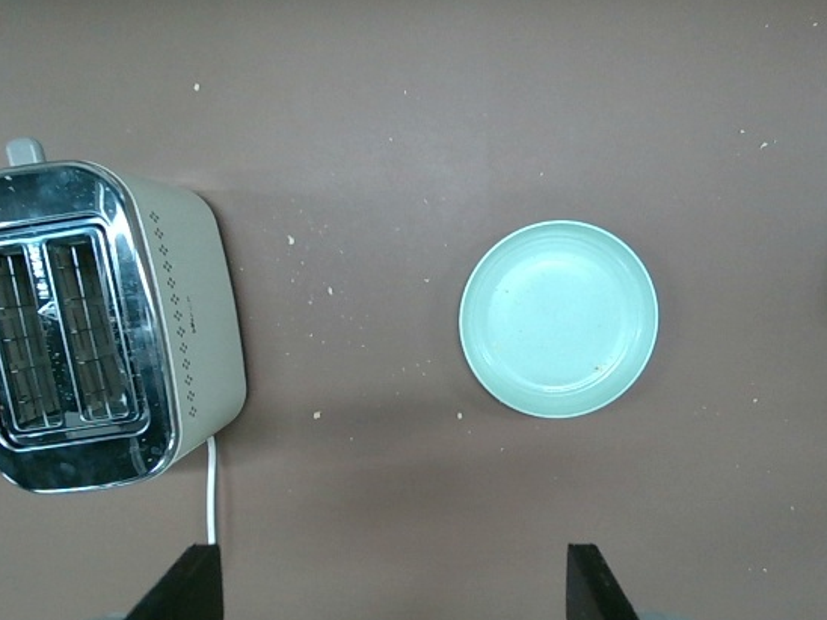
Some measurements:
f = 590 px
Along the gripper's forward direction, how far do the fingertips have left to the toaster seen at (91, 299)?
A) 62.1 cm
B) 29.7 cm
B)

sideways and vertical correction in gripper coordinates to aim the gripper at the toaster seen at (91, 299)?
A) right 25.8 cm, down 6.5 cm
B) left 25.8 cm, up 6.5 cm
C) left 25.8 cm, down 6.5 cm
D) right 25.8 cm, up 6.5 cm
B)

